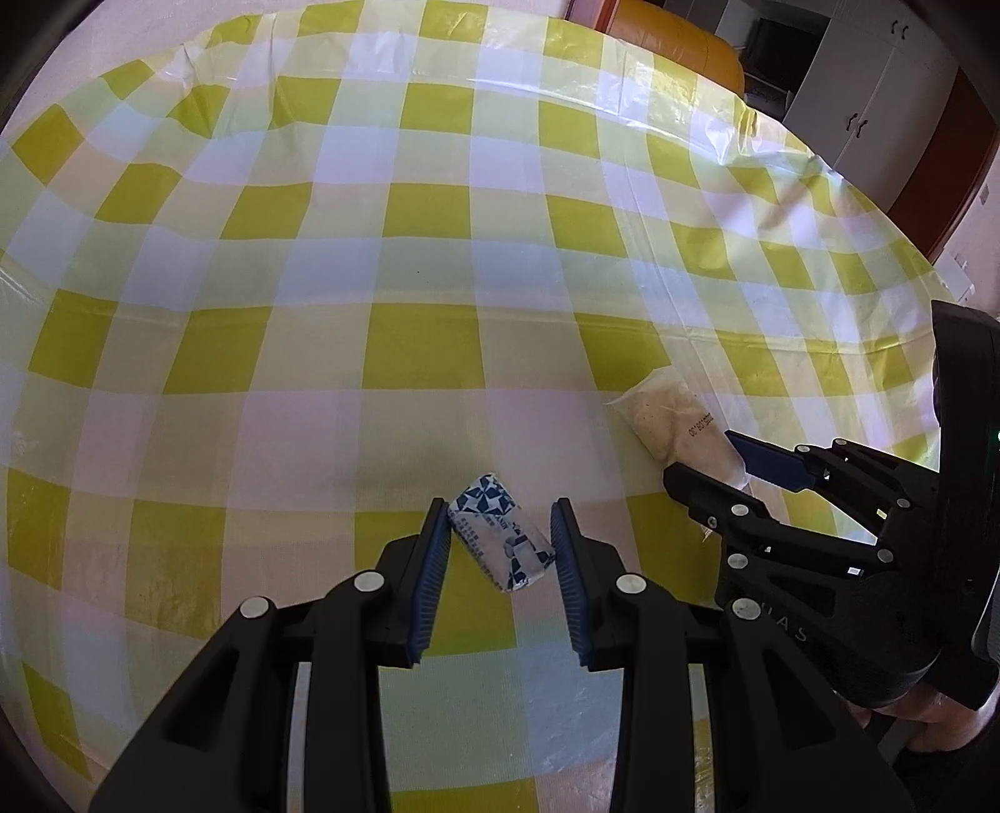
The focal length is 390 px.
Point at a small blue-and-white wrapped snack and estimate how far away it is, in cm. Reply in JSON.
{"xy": [503, 543], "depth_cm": 11.2}
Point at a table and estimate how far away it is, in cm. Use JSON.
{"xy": [374, 249], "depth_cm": 20.5}
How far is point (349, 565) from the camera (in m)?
0.125
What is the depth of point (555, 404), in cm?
18.0
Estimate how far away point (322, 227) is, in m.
0.204
